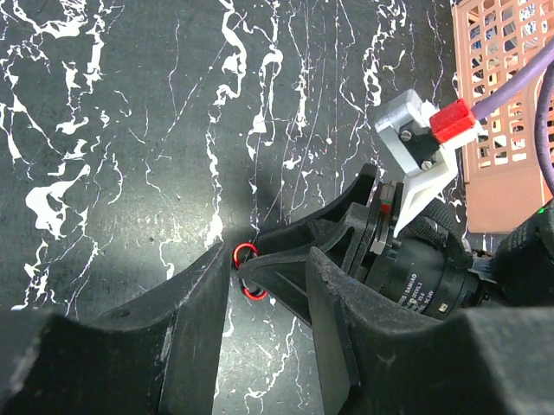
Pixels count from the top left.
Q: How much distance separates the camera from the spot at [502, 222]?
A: Somewhere near 39.8 cm.
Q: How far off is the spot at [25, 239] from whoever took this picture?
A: Approximately 23.5 cm.
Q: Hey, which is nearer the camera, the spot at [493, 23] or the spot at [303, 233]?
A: Going with the spot at [303, 233].
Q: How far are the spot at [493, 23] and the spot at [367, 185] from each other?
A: I'd say 35.7 cm.
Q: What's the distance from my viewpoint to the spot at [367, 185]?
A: 23.8 cm from the camera.
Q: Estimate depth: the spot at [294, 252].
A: Approximately 24.2 cm.
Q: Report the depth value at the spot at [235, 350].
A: About 29.0 cm.
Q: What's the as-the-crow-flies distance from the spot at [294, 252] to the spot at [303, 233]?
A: 3.8 cm or so.
